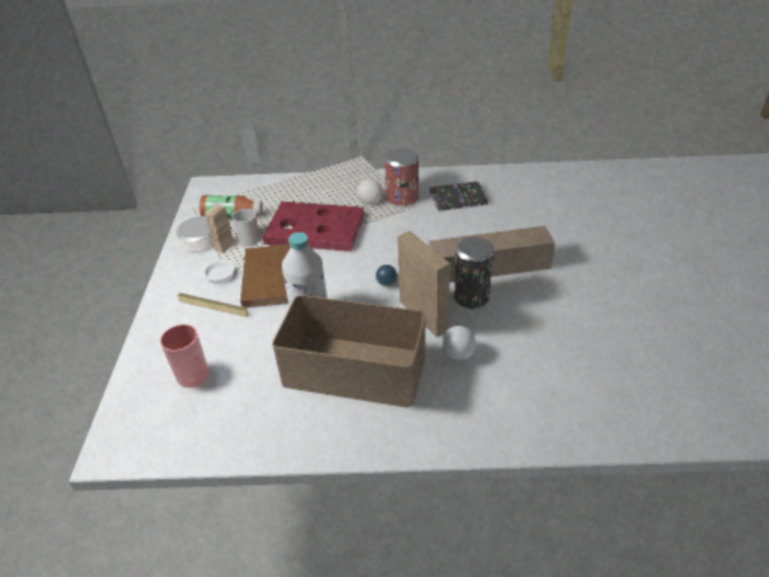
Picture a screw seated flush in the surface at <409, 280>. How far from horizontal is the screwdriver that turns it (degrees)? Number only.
0
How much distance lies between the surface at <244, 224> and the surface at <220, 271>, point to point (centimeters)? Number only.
10.6
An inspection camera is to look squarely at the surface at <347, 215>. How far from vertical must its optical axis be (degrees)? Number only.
1
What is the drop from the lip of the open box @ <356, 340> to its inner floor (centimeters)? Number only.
9.6
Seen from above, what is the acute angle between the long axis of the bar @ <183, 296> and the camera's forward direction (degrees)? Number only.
68
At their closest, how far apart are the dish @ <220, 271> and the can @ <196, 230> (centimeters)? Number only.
6.2
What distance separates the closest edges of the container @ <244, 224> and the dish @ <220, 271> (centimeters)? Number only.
6.6
